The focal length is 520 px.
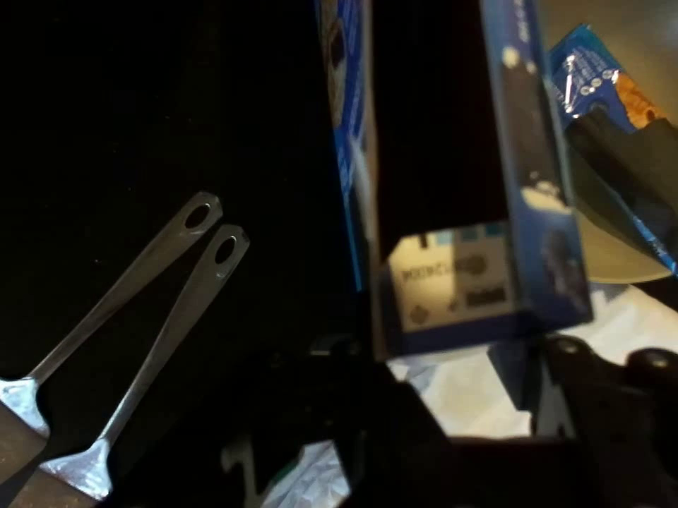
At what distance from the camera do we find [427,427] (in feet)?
0.30

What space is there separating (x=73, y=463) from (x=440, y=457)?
29.9 centimetres

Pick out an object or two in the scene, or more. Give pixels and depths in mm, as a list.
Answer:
- blue-and-dark oblong packet (671, 184): 257 mm

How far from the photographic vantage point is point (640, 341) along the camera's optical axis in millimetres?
308

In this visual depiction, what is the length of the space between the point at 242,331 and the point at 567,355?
0.695 ft

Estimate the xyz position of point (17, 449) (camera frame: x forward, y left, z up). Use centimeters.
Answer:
(30.5, 18.9, -11.5)

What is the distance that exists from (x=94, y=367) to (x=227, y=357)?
0.08 m

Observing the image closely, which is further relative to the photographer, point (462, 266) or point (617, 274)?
point (617, 274)

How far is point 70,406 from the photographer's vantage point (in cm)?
30.4

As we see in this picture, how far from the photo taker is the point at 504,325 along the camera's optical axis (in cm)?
11.0

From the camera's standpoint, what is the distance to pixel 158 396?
12.01 inches

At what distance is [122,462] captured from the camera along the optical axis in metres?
0.31

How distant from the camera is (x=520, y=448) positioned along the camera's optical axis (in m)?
0.10

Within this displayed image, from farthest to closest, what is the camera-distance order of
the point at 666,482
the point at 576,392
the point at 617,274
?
the point at 617,274
the point at 576,392
the point at 666,482

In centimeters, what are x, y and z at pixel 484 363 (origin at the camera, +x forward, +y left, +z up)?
(30.2, -8.5, -6.4)

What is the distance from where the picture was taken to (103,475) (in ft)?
1.01

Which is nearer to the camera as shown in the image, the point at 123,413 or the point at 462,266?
the point at 462,266
